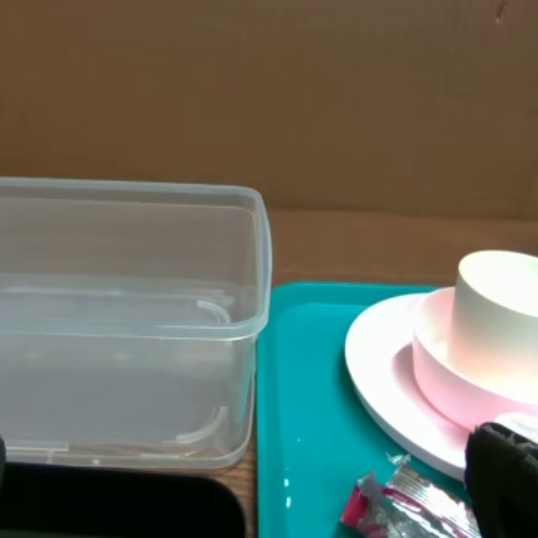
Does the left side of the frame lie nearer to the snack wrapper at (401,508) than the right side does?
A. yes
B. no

B.

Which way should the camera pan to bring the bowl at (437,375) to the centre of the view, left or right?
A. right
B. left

A.

